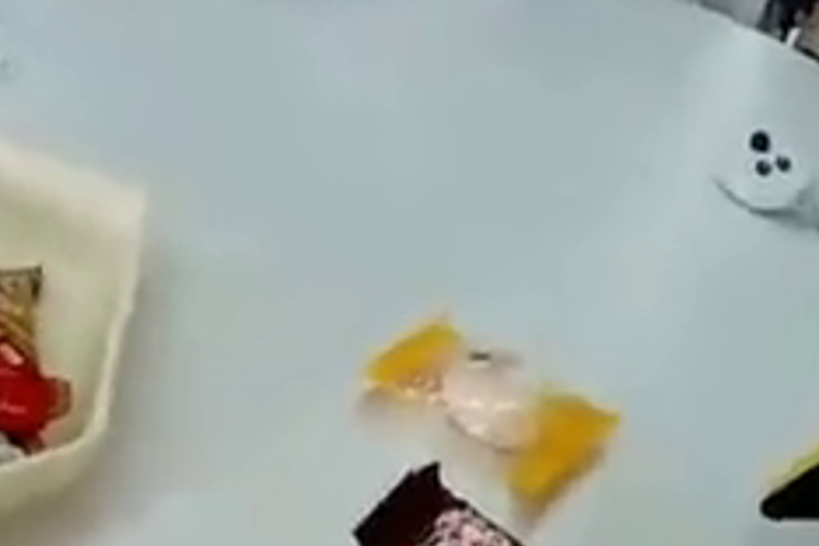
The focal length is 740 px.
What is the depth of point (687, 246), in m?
0.29
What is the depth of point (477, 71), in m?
0.43
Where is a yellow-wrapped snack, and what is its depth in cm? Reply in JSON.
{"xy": [547, 432], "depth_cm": 19.0}
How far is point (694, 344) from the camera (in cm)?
24.1
